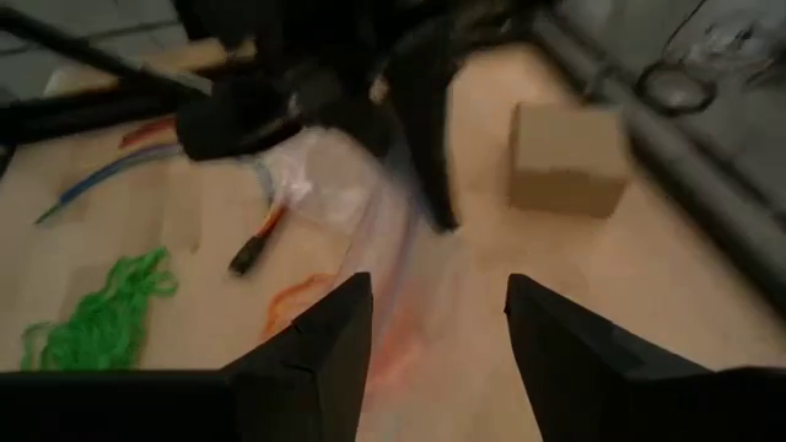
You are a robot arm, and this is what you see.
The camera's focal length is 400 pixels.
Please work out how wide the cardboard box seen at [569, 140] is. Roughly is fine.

0.11 m

